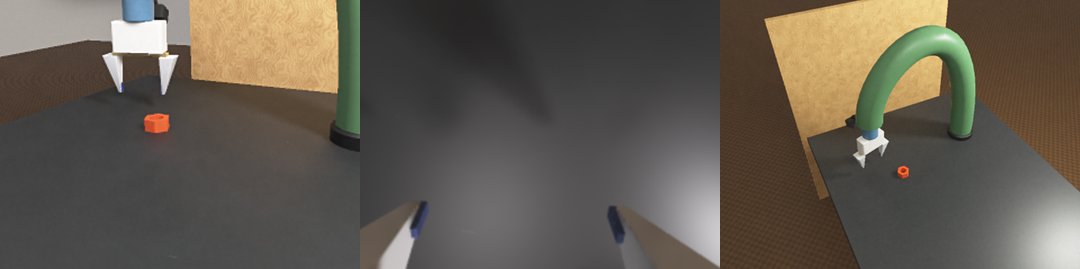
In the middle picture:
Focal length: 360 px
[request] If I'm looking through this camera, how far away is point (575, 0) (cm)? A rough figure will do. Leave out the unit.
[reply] 13
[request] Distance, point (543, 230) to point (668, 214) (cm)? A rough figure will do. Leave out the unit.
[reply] 6
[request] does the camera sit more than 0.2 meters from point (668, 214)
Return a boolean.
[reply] False
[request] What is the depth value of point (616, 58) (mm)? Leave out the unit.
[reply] 134
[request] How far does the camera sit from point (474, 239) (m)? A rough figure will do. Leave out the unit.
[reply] 0.17
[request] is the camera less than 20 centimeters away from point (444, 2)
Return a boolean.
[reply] True
